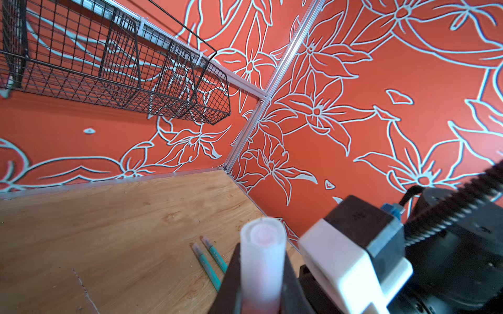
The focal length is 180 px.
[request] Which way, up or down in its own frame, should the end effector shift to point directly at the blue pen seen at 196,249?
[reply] down
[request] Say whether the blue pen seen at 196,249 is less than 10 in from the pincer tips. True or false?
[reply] false
